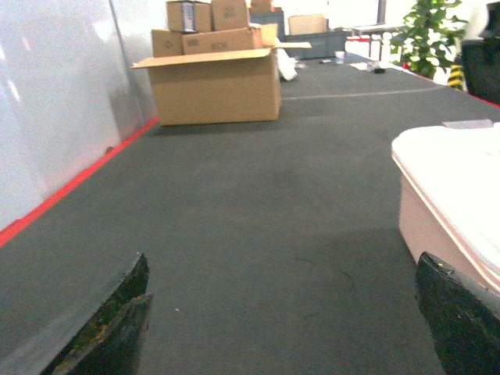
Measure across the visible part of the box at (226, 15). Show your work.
Physical size ~ 12.9 cm
Edge pixels: (212, 15), (248, 15)
Size in pixels = 248 - 212 = 36 px
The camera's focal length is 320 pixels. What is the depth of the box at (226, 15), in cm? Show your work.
Distance = focal length * physical size / size in pixels = 320 * 12.9 / 36 = 114.7 cm
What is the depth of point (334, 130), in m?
1.01
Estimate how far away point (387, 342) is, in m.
0.35
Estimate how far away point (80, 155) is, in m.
0.90
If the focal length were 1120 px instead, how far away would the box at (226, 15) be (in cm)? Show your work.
Distance = focal length * physical size / size in pixels = 1120 * 12.9 / 36 = 401.3 cm
